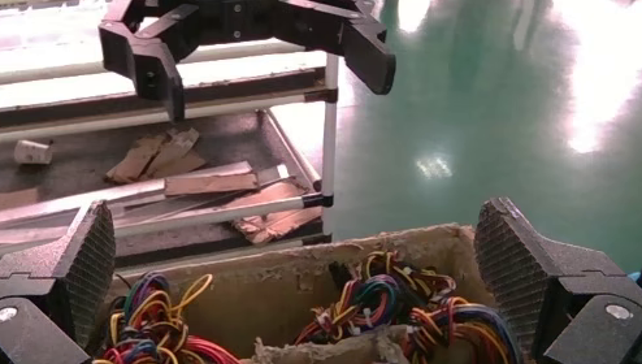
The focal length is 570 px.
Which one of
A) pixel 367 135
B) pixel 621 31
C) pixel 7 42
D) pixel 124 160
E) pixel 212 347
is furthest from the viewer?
pixel 621 31

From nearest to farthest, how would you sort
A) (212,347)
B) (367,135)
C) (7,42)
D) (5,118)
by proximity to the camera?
1. (212,347)
2. (5,118)
3. (7,42)
4. (367,135)

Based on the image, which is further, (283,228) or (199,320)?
(283,228)

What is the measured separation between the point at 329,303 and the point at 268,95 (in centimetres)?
69.4

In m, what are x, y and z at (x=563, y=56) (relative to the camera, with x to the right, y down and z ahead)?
(1.348, -0.706, 3.362)

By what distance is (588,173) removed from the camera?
233.8 centimetres

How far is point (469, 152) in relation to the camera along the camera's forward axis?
7.980 feet

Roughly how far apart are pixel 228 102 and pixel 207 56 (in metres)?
0.094

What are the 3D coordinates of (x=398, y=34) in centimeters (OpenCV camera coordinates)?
(46.9, -92.1, 362.4)

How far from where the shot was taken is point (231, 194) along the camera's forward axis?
4.420ft

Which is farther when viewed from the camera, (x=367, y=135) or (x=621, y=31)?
(x=621, y=31)

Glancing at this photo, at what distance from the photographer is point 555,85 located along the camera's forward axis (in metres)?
3.020

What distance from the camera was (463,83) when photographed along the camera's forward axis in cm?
302.3

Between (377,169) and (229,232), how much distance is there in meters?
1.139

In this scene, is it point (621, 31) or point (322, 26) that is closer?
point (322, 26)

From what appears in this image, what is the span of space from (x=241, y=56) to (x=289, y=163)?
42.6cm

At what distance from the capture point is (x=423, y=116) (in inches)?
106.00

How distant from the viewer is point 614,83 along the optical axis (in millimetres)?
3051

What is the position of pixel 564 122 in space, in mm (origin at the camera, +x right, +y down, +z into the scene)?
(1080, -265, 2679)

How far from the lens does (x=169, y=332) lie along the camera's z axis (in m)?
0.369

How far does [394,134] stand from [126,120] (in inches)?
65.40

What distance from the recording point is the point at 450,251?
48.3 centimetres

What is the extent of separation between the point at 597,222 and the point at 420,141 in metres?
0.749
